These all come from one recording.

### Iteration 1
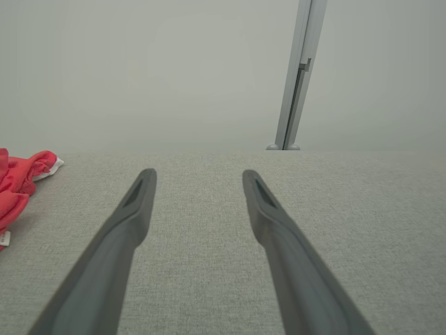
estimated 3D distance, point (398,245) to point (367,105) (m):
0.594
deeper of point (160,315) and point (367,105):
point (367,105)

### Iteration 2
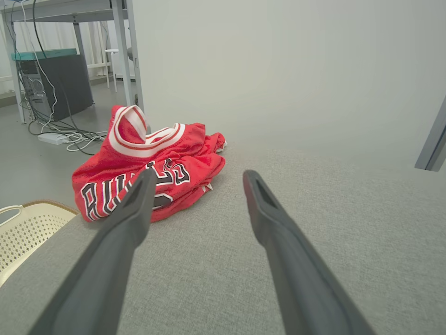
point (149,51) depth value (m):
0.815
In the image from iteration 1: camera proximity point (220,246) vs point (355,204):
point (220,246)

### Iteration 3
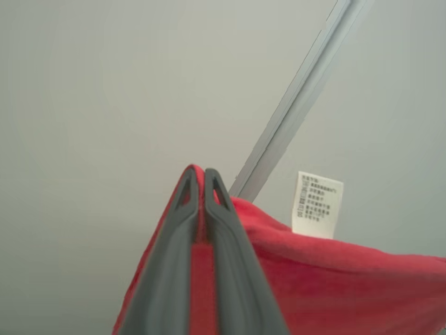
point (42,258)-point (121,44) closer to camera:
point (121,44)
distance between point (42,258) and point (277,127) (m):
0.505
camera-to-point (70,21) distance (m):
0.289
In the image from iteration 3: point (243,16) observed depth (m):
0.370
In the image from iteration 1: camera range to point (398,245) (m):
0.244
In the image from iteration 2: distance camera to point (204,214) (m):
0.299
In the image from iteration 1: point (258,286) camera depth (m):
0.200
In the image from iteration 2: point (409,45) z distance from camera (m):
0.578
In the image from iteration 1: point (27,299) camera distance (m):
0.179
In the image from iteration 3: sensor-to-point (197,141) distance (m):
0.413
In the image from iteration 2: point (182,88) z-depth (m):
0.845
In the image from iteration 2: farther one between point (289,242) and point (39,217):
point (39,217)
